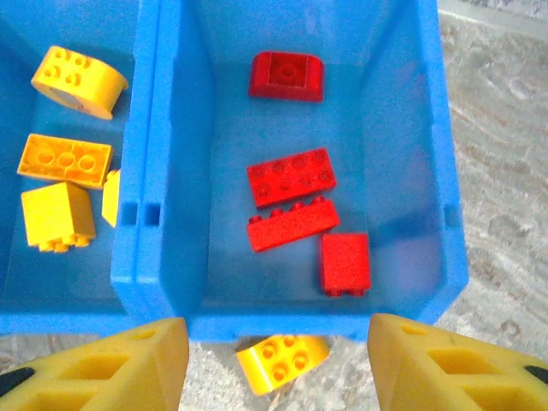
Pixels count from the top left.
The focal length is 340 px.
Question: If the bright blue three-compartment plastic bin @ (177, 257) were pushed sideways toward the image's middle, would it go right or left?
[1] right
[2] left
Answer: [1] right

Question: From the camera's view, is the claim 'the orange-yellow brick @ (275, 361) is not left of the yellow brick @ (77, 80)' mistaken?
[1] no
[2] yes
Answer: [1] no

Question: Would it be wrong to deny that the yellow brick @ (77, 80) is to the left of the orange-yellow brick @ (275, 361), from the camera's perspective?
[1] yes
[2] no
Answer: [1] yes

